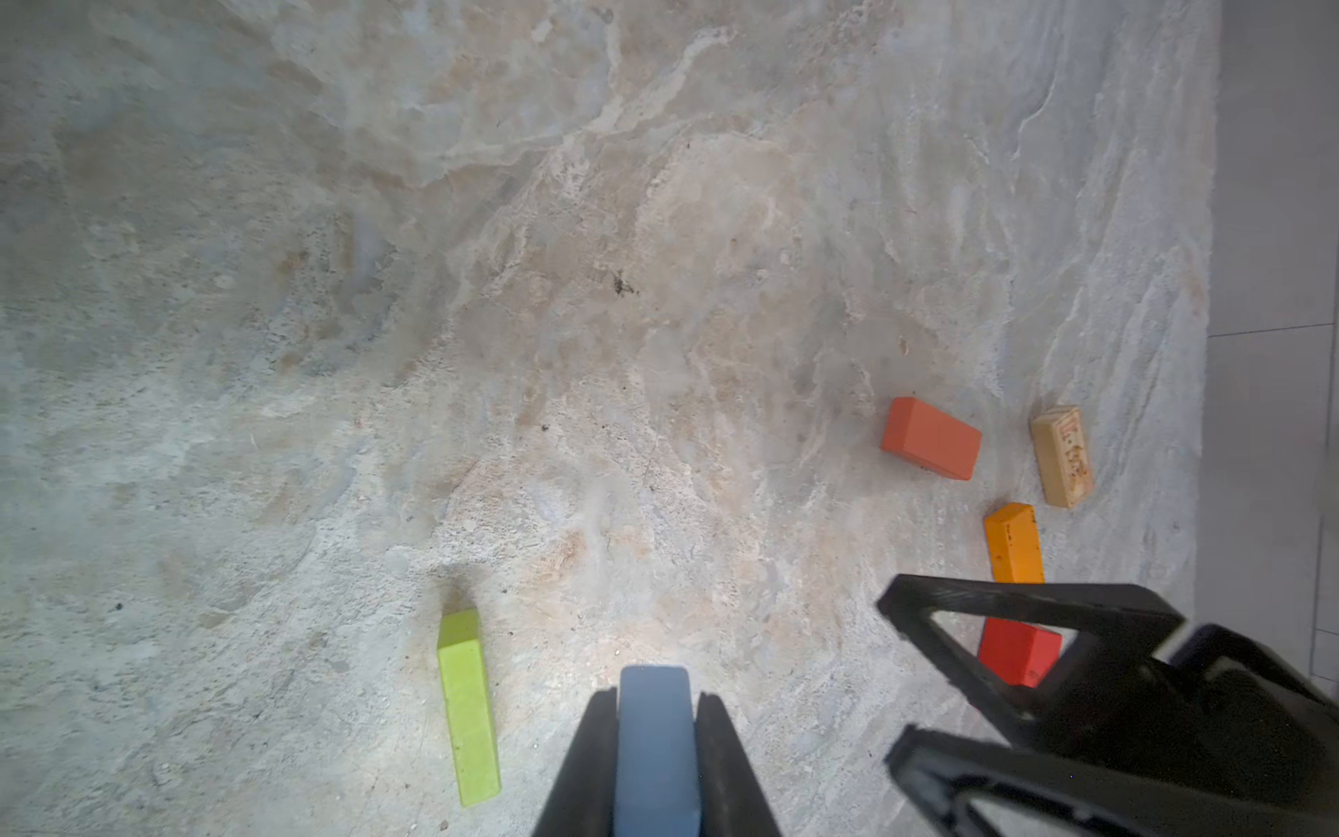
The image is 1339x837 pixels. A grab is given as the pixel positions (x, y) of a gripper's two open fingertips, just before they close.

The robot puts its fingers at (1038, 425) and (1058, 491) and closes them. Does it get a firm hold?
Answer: No

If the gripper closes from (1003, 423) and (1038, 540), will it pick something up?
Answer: No

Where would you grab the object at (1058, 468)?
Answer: [[1031, 400], [1064, 515]]

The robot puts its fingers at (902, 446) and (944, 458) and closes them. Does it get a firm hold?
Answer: No

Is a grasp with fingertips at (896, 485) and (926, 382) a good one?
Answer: Yes

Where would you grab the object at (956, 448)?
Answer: [[912, 484], [937, 397]]

